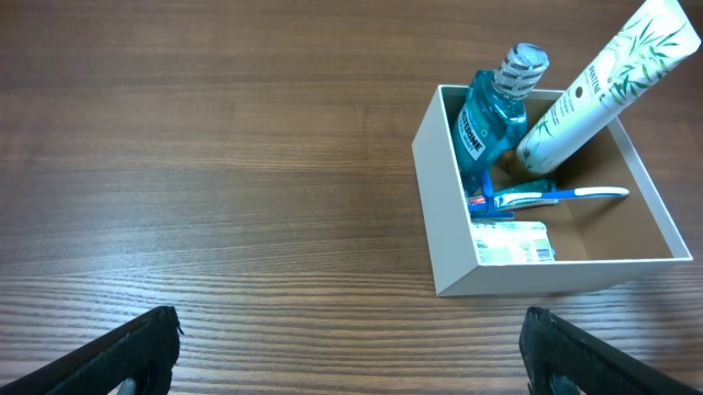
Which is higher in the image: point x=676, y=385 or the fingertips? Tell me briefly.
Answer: In the image, the fingertips appear higher than point x=676, y=385.
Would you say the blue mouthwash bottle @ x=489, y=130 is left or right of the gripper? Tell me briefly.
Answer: Hmm, right.
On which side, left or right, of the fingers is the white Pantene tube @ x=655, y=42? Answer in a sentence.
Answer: That's right.
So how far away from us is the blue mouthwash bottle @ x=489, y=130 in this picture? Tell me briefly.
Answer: Looks like 312 mm.
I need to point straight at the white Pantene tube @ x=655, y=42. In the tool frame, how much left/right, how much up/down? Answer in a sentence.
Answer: You'd move 230 mm right and 61 mm up.
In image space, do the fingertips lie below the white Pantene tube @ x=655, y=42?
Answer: Yes.
